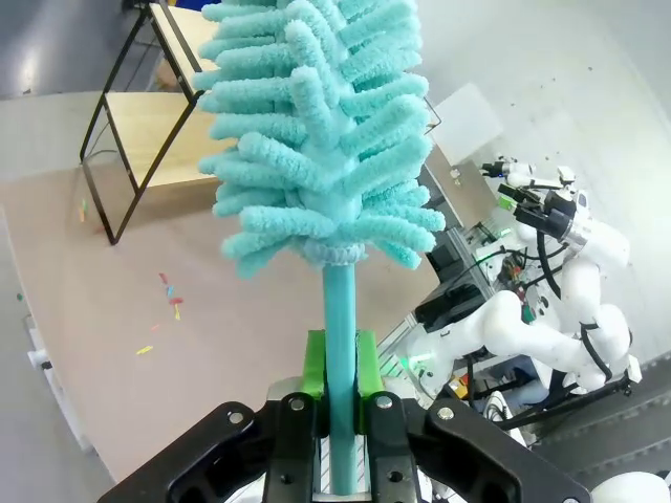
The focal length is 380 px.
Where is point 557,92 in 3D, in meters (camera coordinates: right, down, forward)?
(2.045, -1.526, 2.889)

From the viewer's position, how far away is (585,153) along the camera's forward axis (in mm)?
2930

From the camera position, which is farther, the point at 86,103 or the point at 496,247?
the point at 496,247

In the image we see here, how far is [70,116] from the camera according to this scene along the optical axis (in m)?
1.500

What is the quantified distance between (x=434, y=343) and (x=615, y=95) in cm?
313.3

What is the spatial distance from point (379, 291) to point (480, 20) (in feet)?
9.964

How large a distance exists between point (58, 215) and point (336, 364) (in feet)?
2.041

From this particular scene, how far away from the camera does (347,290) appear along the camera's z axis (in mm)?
120

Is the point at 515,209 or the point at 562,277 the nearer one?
the point at 515,209

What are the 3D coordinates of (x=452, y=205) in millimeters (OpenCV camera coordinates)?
(676, -300, 2143)

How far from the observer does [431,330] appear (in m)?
2.484

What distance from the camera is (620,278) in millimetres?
3038

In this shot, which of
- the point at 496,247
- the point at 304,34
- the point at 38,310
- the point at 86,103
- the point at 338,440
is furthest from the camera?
the point at 496,247

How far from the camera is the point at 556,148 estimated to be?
3084mm

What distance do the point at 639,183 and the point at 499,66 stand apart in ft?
5.709

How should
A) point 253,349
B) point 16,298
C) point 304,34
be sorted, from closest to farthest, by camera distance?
point 304,34, point 253,349, point 16,298

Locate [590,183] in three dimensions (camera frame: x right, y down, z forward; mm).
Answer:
(2390, -690, 2983)

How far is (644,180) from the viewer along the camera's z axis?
8.690 feet

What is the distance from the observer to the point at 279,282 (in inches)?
32.29

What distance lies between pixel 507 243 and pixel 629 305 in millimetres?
2202

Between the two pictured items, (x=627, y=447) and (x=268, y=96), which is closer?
(x=268, y=96)

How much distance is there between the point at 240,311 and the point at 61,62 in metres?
1.925

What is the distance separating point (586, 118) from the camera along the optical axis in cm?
281.2
